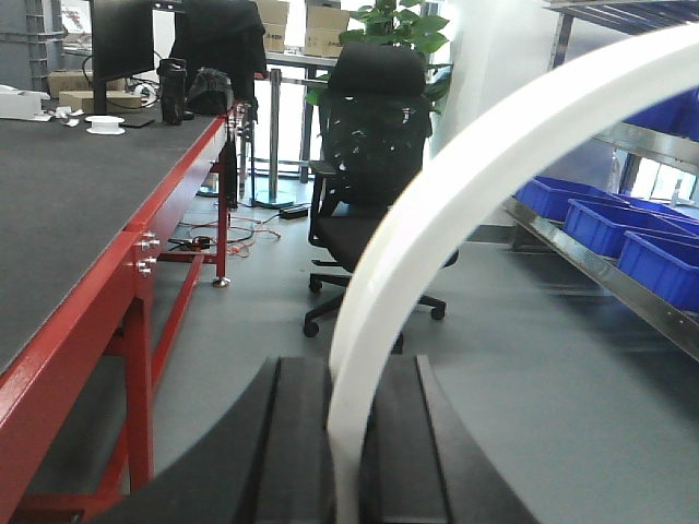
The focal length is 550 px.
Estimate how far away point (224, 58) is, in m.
2.40
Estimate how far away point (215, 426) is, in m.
0.09
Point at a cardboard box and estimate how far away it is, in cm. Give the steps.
Position in the image: (326, 22)
Edges: (306, 30), (340, 33)
Size in the image = sqrt((340 - 306)^2 + (33 - 30)^2) = 34 px
True size: about 19.4 cm
Depth = focal length * true size / size in the image = 550 * 19.4 / 34 = 313.8 cm
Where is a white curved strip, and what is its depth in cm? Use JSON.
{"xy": [569, 104], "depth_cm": 7.9}
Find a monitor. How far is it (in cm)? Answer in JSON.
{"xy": [122, 22], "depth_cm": 164.2}
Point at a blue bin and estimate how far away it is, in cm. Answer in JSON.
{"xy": [663, 264], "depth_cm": 189.1}
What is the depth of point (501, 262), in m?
2.96
